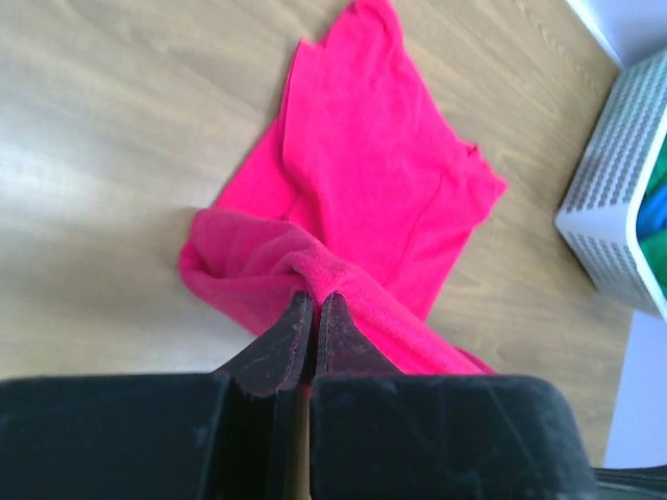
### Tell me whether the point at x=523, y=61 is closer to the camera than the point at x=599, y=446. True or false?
true

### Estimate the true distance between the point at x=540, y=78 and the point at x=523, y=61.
1.5 in

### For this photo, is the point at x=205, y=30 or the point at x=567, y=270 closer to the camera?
the point at x=205, y=30

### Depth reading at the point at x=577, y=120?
21.3 in

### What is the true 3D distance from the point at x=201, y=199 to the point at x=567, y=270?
19.6 in

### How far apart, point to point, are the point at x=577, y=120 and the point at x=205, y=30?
19.5 in

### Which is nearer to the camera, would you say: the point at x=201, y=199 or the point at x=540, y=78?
the point at x=201, y=199

